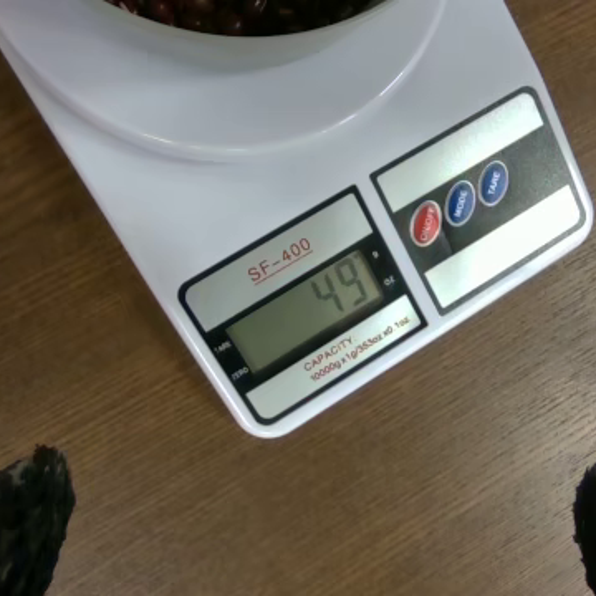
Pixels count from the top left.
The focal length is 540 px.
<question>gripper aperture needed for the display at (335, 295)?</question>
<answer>My estimate is 17 millimetres.</answer>
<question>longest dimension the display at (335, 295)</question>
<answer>Looks like 51 millimetres.</answer>
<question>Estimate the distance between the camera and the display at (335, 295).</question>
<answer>181 millimetres or so.</answer>
